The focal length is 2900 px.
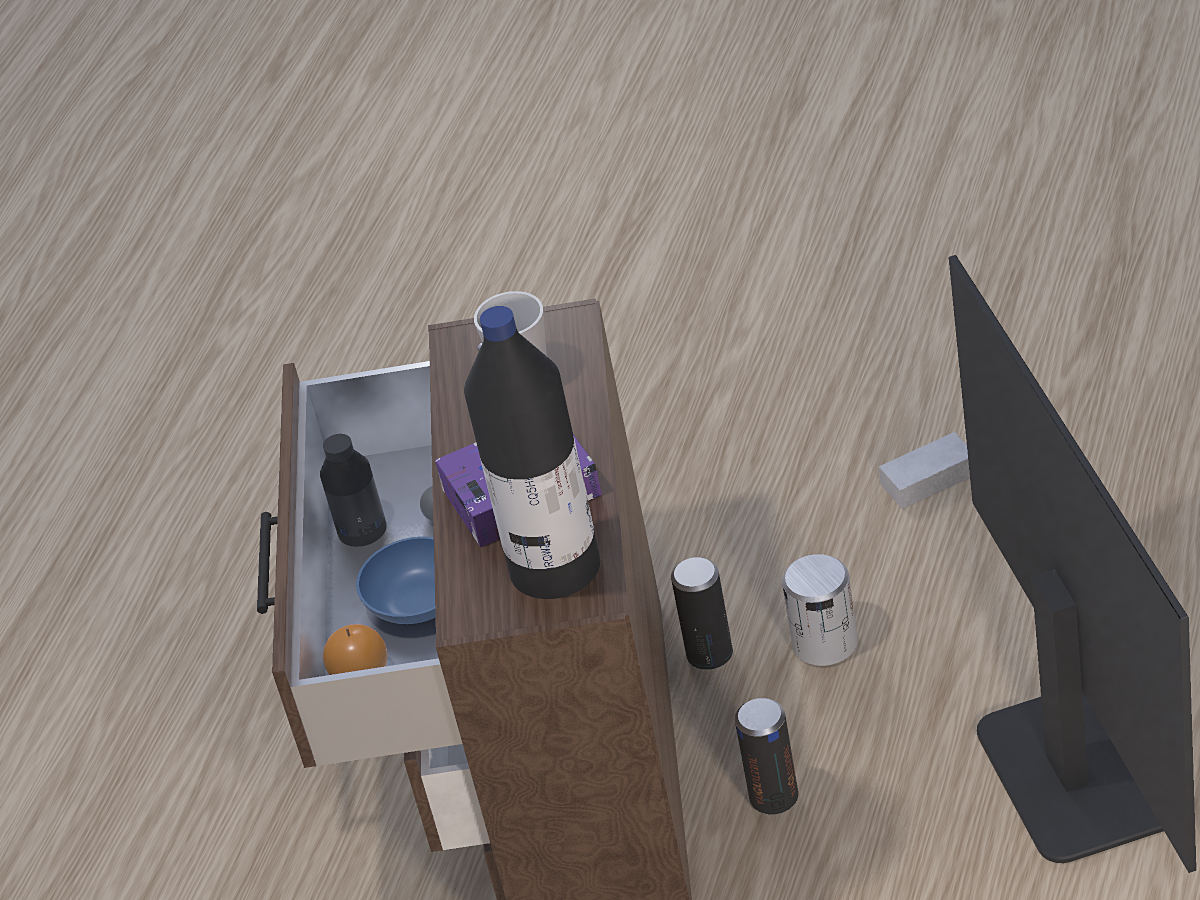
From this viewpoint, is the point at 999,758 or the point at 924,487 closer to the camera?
the point at 999,758

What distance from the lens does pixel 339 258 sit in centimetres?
394.1

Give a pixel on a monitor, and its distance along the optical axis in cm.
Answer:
[1080, 621], 287.6 cm

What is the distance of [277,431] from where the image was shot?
3.692 meters

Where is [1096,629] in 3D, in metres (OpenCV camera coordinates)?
(0.483, 0.175, 2.824)

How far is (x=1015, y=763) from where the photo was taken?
10.110 feet

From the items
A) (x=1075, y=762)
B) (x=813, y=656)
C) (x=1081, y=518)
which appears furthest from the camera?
(x=813, y=656)

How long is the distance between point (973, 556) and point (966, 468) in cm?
13.1

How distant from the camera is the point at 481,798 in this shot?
285.2 centimetres

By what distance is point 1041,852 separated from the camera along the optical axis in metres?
2.992

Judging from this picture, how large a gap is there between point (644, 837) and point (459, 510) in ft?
1.258

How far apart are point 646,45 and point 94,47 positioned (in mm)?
870

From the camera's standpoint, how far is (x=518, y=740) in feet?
9.187

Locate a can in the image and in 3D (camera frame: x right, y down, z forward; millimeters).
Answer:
(820, 609), at (241, 175, 3178)

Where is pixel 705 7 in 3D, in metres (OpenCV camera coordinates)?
(0.155, -0.648, 4.252)

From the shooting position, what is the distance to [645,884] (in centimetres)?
295.3

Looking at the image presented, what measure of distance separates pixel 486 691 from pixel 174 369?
1.205 meters

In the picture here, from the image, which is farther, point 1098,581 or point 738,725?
point 738,725

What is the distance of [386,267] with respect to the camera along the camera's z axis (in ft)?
12.827
